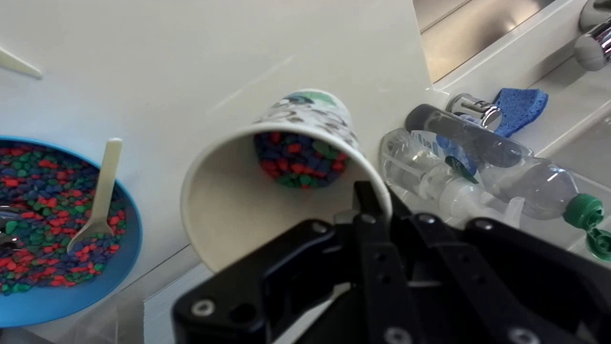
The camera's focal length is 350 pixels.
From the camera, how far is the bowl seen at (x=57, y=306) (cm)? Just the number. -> 31.3
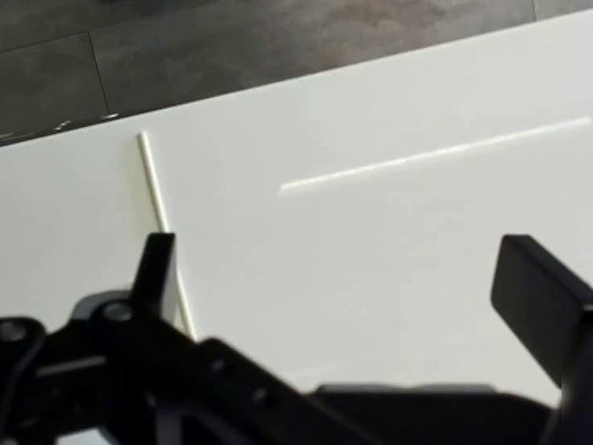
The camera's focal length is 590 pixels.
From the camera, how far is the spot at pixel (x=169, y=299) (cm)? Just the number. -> 14.1
